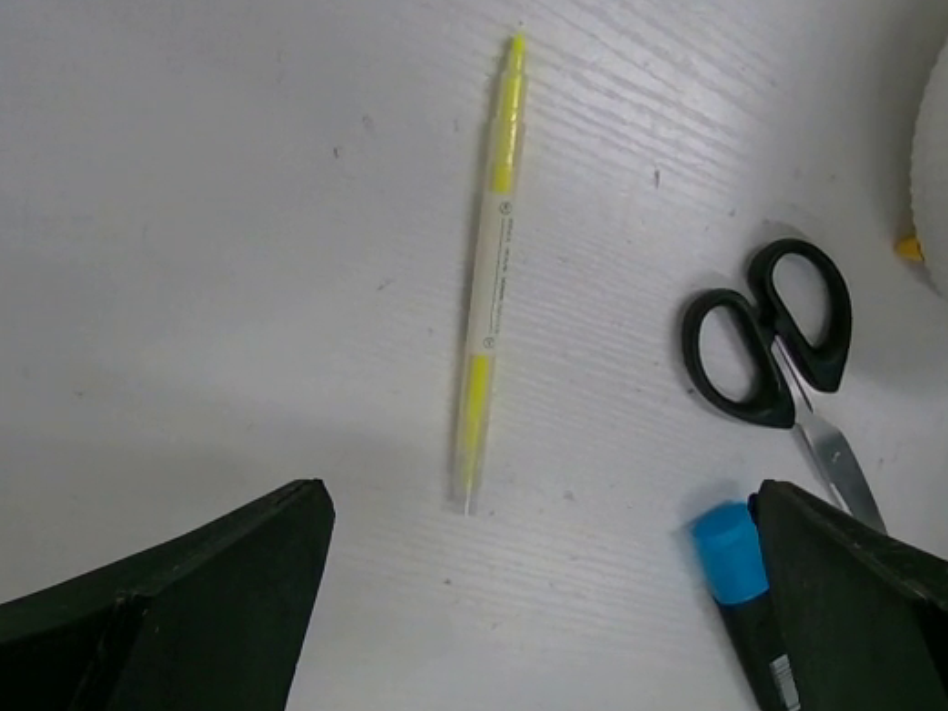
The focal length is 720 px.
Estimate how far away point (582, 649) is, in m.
0.269
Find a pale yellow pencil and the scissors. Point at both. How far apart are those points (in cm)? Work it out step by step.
Pale yellow pencil: at (487, 279), depth ≈ 22.0 cm
Scissors: at (775, 343), depth ≈ 25.0 cm
Offset in the image plane ≈ 9.9 cm
Depth offset = 25.0 - 22.0 = 3.0 cm
Total distance = √(offset in the image plane² + depth offset²) = √(9.9² + 3.0²) = 10.3 cm
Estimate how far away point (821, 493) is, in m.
0.283
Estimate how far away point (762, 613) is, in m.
0.270
